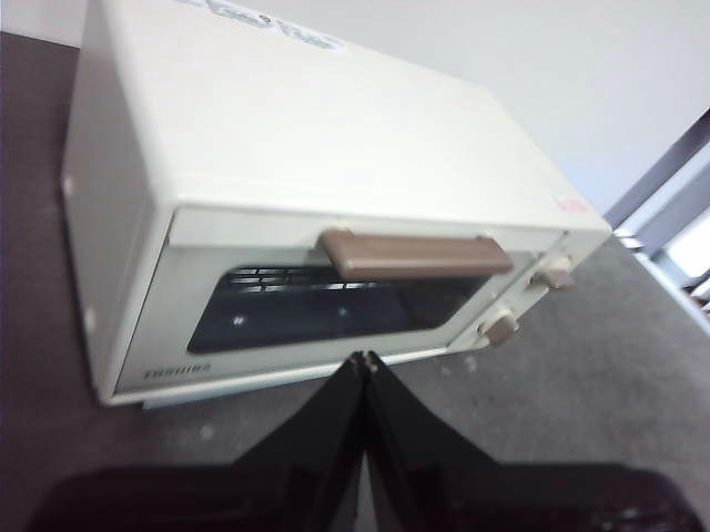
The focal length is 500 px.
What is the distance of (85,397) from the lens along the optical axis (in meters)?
0.34

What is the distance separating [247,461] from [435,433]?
0.03 metres

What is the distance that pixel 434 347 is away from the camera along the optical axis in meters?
0.47

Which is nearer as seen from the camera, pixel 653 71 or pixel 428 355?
pixel 428 355

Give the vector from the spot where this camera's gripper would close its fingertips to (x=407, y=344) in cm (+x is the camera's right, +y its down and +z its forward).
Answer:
(3.8, 3.9, 31.9)

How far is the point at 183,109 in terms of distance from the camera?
0.817 ft

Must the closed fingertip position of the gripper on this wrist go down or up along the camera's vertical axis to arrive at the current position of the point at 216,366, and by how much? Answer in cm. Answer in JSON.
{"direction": "down", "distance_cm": 3.7}

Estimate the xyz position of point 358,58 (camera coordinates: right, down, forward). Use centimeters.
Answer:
(-0.4, -16.9, 41.0)

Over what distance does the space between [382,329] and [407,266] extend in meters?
0.14

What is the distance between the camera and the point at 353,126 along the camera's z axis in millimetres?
323

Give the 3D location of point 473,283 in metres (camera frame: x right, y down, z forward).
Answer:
(0.087, 0.013, 0.397)

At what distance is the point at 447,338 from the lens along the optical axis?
467 mm

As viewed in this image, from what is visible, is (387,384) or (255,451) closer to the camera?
(255,451)

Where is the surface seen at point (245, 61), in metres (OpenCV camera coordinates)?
(-0.073, -0.128, 0.314)

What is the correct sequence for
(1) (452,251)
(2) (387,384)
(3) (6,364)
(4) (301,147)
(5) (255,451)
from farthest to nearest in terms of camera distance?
(3) (6,364)
(1) (452,251)
(4) (301,147)
(2) (387,384)
(5) (255,451)

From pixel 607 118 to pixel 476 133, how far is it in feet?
3.17

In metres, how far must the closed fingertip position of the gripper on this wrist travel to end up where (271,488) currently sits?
0.07

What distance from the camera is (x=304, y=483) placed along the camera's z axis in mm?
64

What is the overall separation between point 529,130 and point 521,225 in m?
0.84

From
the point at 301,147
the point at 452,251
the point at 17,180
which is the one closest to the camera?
the point at 301,147

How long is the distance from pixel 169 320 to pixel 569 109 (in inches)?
42.20

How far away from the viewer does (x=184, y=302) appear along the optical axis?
0.26m

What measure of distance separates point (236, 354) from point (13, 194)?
9.93 inches

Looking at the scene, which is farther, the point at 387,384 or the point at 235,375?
the point at 235,375

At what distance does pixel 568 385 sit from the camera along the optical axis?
23.46 inches

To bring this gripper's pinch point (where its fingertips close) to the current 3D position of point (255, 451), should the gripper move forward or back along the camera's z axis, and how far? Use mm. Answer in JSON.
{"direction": "back", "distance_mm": 40}

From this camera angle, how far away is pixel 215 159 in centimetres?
23.5
